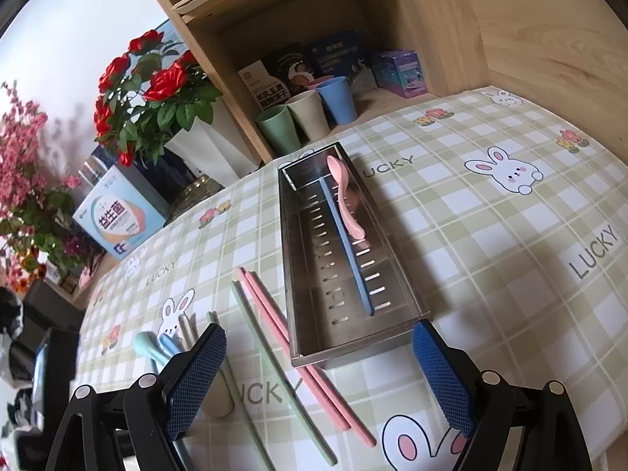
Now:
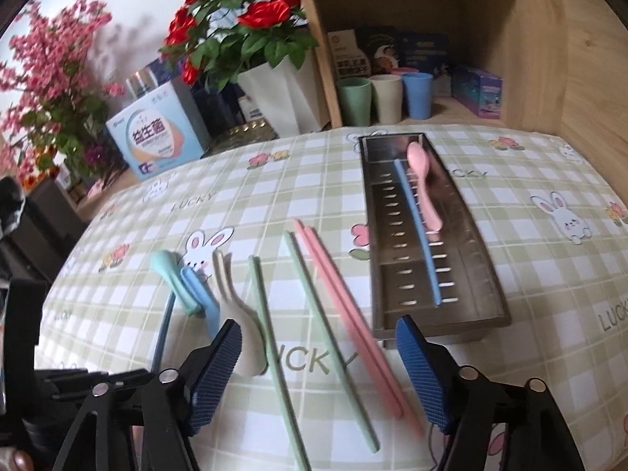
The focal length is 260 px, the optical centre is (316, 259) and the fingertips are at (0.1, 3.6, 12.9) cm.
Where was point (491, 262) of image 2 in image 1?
[415, 255]
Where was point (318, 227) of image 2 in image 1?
[258, 269]
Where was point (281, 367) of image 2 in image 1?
[244, 404]
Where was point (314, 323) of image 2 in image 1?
[263, 360]
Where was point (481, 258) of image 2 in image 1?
[394, 258]
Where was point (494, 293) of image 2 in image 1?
[410, 292]
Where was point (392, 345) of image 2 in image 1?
[330, 364]
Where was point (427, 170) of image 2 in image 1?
[346, 179]
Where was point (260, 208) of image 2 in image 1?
[212, 264]
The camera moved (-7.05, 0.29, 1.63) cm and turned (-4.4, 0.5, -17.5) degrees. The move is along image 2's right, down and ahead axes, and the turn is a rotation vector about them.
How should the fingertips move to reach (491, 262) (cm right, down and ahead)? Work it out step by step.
In image 1: (415, 255)
Lens distortion: too large to triangulate
Estimated depth: about 16.2 cm
Right of the camera: about 13.0 cm
Down from the camera: about 0.3 cm
Offset = (right, down, depth) - fingertips = (13.0, 0.3, 16.2) - (0.1, 3.6, 12.9) = (12.9, -3.3, 3.3) cm
Between the fingers? no
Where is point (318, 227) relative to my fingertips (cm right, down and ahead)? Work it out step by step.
In image 1: (258, 269)
Lens distortion: small
With the camera's turn undone = (258, 269) rotated by (4.4, -0.5, 17.5) degrees = (258, 231)
Shift in x = 258 - 318 = -60 px
Pixels from centre = 258 - 316 = -58 px
Depth = (focal length * move right - pixels from centre * move ahead) / shift = (260 * (-7.05) - (-58) * 1.63) / (-60) = (-1833 - (-94.54)) / (-60) = -1738.46 / (-60) = 29.0 cm
Right of the camera = (x - centre x) * depth / focal length = (318 - 316) * 29.0 / 260 = 0.2 cm
Down from the camera = (y - centre y) * depth / focal length = (227 - 259) * 29.0 / 260 = -3.6 cm
Offset = (right, down, depth) - fingertips = (0.2, -3.6, 29.0) - (0.1, 3.6, 12.9) = (0.1, -7.2, 16.1) cm
Between the fingers? no
